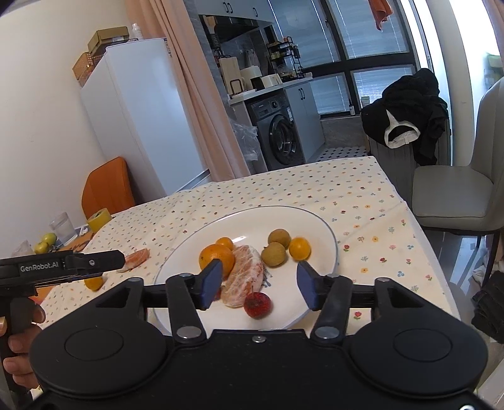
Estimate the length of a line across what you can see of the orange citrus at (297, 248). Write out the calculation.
Physical span ≈ 2.4 cm
Opposite edges: (289, 250), (310, 246)
Span in pixels = √((310 − 289)² + (250 − 246)²) = 21 px
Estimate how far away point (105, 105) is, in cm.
97.2
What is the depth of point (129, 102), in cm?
90.4
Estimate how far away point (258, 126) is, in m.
1.656
